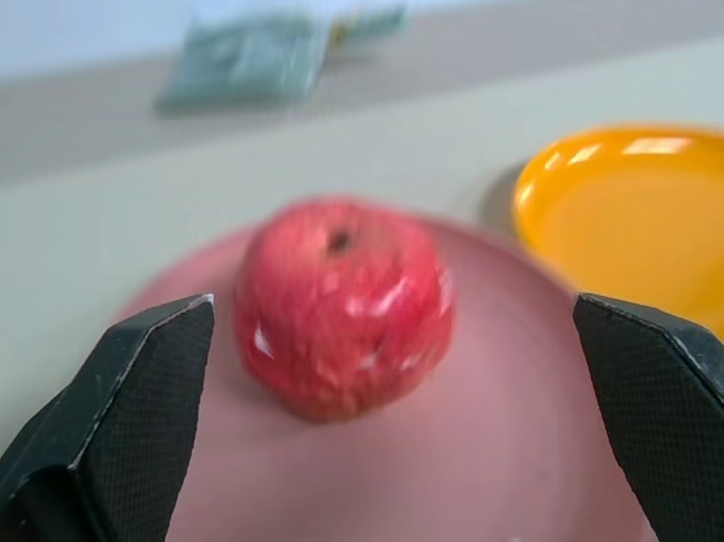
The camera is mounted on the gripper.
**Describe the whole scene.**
A round, glossy red fruit rests on a pink plate on a pale surface, with black textured gripper jaws at the left and right edges. Part of an orange-yellow plate is visible on the right, and a blurry teal item that looks like a packet lies in the background. The picture is somewhat out of focus.

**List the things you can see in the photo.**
Red fruit, pink plate, orange-yellow plate, teal packet-like item, dark gripper jaws

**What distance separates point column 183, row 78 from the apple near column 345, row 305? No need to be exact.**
Roughly 34 centimeters in a straight line.

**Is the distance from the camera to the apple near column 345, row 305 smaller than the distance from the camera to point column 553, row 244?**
Yes

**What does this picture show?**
A shiny red fruit that looks like an apple or pomegranate sits on a pink plate between the two dark jaws of a gripper.

